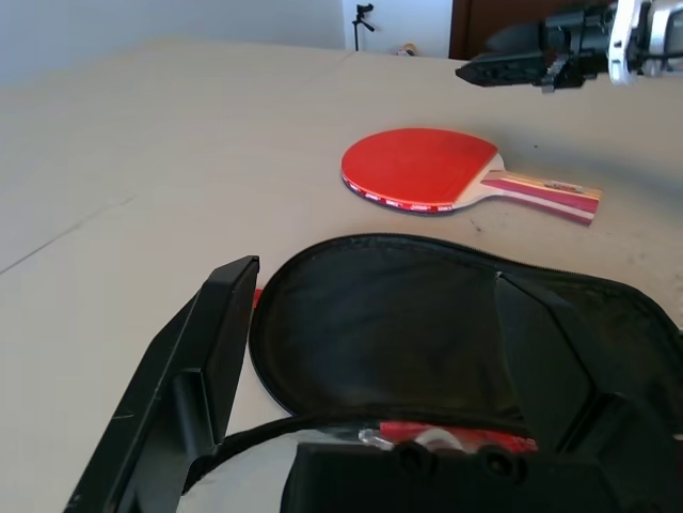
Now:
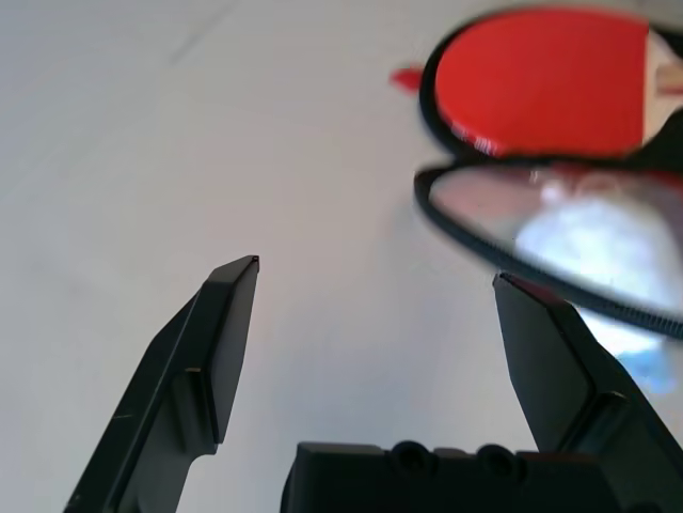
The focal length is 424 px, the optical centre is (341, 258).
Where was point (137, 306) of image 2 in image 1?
out of view
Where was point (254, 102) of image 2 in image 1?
[77, 304]
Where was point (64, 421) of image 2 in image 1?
out of view
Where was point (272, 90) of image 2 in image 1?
[103, 292]
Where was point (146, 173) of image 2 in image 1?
out of view
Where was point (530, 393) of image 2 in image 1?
on the gripper
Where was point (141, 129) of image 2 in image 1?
out of view
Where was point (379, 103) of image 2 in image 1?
hidden
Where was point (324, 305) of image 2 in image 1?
out of view
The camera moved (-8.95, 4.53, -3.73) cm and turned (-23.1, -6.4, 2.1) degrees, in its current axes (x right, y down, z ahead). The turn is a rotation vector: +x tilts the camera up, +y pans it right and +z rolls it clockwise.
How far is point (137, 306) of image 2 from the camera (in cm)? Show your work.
In image 1: out of view, so can't triangulate
Depth: about 29.9 cm
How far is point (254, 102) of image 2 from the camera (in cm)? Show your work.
In image 1: (77, 304)
Lens distortion: small
With the camera's turn undone = (77, 304) rotated by (23.1, 6.4, -2.1) degrees = (130, 140)
Shift in x = 130 - 254 = -124 px
Pixels from centre = 130 - 341 = -211 px
Depth = (focal length * move right - pixels from centre * move ahead) / shift = (424 * (-8.95) - (-211) * (-3.73)) / (-124) = (-3794.8 - 787.03) / (-124) = -4581.83 / (-124) = 37.0 cm
